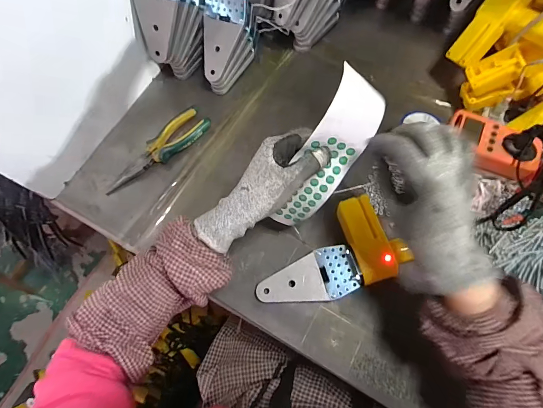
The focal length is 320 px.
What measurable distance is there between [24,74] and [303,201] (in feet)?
1.25

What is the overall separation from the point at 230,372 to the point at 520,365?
0.47 m

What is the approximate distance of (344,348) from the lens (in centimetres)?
42.2

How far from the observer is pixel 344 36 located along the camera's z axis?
0.64 meters

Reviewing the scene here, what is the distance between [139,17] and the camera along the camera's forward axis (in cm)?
47.8

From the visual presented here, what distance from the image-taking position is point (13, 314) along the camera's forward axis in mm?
1205

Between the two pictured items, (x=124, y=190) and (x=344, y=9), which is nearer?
(x=124, y=190)

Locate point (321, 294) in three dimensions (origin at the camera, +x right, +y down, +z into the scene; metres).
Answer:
(0.068, 0.122, 0.426)

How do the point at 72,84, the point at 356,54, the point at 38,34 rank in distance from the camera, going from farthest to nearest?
the point at 356,54 → the point at 72,84 → the point at 38,34

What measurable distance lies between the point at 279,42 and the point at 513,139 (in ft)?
1.44

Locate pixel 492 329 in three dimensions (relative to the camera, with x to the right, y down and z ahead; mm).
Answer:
(194, 110, 277)

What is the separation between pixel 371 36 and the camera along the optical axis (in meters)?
0.64

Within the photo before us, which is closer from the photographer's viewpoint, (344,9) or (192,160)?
(192,160)

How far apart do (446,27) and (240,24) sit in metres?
0.40

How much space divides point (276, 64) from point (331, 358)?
50.5 cm

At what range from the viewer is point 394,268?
40.8 centimetres

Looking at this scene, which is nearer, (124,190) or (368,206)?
(368,206)

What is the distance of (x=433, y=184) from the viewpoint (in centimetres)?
26.3

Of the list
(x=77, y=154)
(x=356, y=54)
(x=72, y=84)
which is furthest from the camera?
(x=356, y=54)

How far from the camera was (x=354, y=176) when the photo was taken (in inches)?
19.60

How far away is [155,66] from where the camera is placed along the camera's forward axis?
22.65 inches

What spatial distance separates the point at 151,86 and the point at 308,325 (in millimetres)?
491

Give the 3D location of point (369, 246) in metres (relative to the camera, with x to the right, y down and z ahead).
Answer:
(0.130, 0.055, 0.416)
